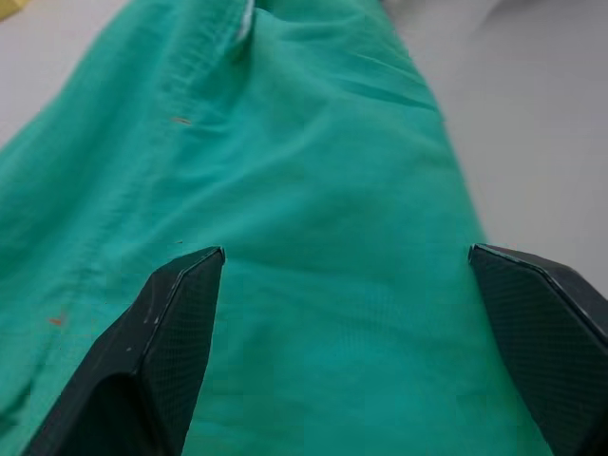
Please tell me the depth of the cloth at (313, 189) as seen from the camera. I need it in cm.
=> Roughly 11.8 centimetres.
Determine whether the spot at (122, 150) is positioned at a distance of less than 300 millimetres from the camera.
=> Yes.
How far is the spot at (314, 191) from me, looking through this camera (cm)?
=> Roughly 11.8 centimetres.
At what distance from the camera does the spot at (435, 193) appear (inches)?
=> Roughly 4.4 inches.
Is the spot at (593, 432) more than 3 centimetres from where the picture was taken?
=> Yes.
